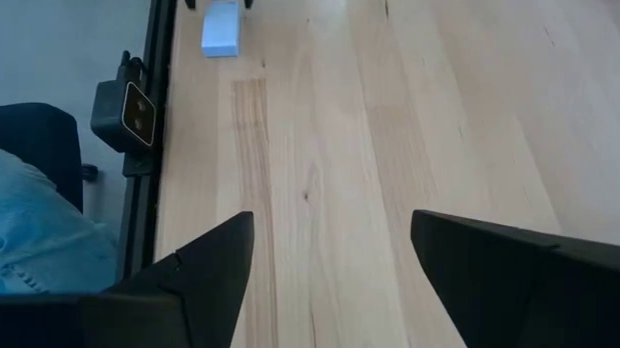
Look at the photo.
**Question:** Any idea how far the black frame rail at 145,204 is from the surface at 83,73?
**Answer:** 53.7 inches.

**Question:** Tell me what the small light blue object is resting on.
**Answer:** It is resting on the wooden tabletop.

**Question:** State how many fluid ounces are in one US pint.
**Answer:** 16 fluid ounces

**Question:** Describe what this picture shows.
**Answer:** A view past dark gripper fingers shows a light wooden tabletop with a pale blue block near the far end, a black rail along the left edge, and part of a person in blue clothing beside it.

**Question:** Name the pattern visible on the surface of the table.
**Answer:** Wood grain with a few small knots

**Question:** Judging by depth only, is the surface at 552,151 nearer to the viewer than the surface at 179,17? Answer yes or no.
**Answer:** Yes.

